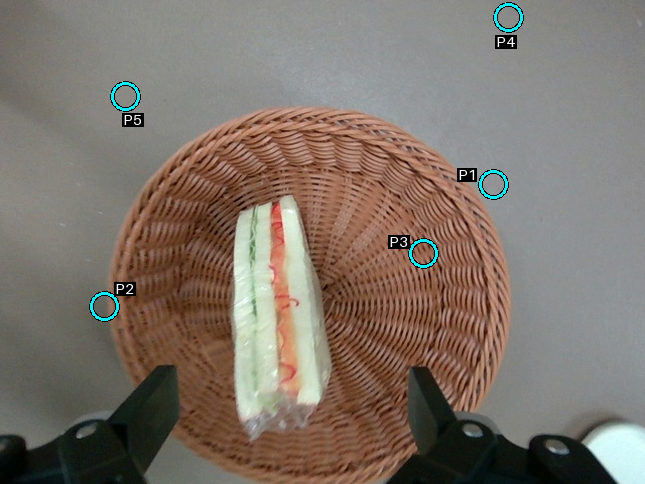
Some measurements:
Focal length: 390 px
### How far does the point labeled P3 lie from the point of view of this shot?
31.9 centimeters

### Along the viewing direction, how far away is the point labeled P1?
31.9 centimeters

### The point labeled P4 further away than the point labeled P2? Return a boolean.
false

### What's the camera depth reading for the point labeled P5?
31.4 centimeters

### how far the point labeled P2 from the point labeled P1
35.1 centimeters

